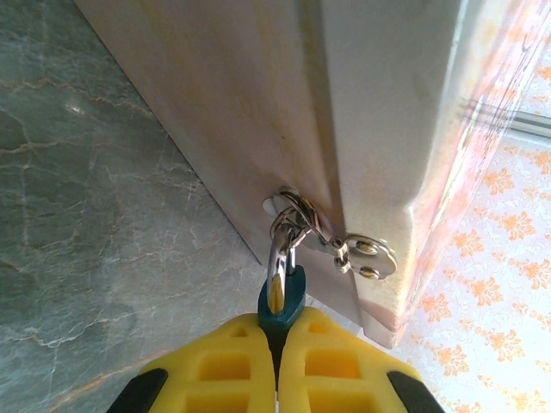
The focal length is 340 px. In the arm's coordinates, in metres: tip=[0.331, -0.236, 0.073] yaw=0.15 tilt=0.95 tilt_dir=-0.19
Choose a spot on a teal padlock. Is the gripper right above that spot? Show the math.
Teal padlock: pixel (281, 303)
Going straight down, the gripper lands at: (140, 237)
Offset right in the image ≈ 0.000 m
Offset up in the image ≈ 0.016 m (measured in the arm's xy plane; from this camera angle, the point appears below the landing spot)
Image right, in the arm's axes = (cos(yaw), sin(yaw)) = (cos(0.15), sin(0.15)) = (0.989, 0.149)
Image up, in the arm's axes = (-sin(yaw), cos(yaw)) = (-0.149, 0.989)
Move = offset right × image right + offset up × image up = 0.000 × (0.989, 0.149) + 0.016 × (-0.149, 0.989) = (-0.002, 0.016) m
Target = tip + move = (0.331, -0.236) + (-0.002, 0.016) = (0.329, -0.220) m
Distance to move = √((-0.002)² + 0.016²) = 0.016 m
Lined up (within 0.02 m)? 0.016 < 0.02, so yes
